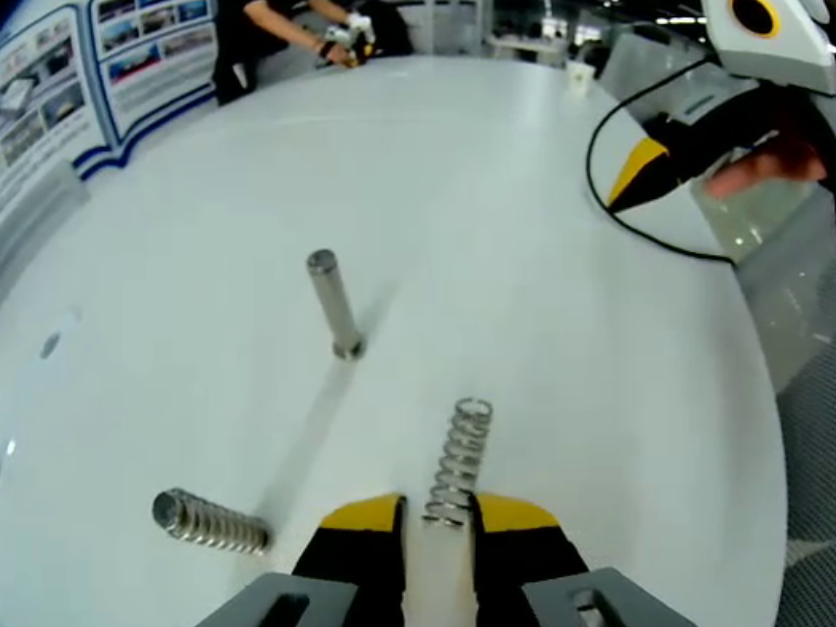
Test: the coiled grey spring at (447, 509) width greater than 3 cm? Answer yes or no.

no

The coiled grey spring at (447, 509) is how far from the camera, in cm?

12

